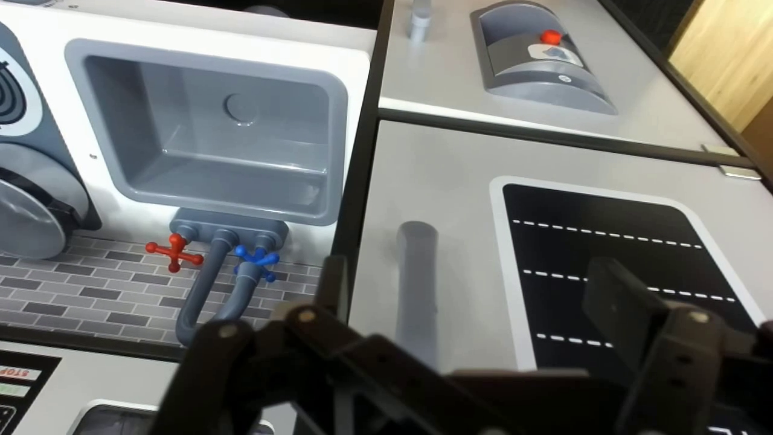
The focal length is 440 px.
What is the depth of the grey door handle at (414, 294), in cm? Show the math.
Actual size ≈ 1.5 cm
Edges: (399, 294), (435, 294)
Apparent size = 435 − 399 = 36 px
Distance = focal length × actual size ÷ apparent size = 440 × 1.5 ÷ 36 = 18.3 cm
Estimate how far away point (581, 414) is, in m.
0.085
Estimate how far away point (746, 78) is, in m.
0.549
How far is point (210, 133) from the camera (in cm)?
52.7
